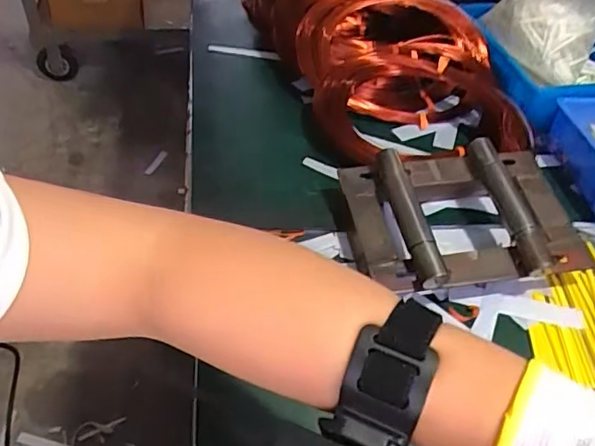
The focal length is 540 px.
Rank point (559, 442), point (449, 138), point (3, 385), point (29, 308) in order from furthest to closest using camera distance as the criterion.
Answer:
1. point (3, 385)
2. point (449, 138)
3. point (29, 308)
4. point (559, 442)

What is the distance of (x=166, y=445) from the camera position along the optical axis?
3.603 feet

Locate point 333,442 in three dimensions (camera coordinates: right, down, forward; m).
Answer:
(0.016, 0.098, 0.251)

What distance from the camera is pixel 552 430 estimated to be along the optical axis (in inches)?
8.76

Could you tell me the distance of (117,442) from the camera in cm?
111.2

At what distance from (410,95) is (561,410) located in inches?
20.27

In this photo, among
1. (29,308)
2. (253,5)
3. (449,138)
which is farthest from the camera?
(253,5)

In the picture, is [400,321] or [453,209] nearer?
[400,321]

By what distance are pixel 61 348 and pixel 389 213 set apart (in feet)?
3.09

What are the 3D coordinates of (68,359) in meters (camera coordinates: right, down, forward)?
(-0.509, 0.302, 1.200)

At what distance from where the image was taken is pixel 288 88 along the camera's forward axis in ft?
2.20

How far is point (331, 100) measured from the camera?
60.8 cm

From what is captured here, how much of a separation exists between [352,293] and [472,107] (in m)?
0.49

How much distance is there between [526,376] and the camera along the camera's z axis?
0.769 ft

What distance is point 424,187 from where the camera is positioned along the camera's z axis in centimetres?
52.3

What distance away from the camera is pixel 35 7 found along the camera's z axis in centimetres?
174.4

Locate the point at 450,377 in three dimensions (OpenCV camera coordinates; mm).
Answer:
(65, 66, 241)

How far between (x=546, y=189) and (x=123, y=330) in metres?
0.41

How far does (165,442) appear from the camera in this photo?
1100 millimetres

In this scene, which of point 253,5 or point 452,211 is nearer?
point 452,211

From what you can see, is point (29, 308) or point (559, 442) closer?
point (559, 442)

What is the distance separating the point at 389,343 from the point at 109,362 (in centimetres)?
113.5

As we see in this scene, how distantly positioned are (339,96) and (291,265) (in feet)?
1.19
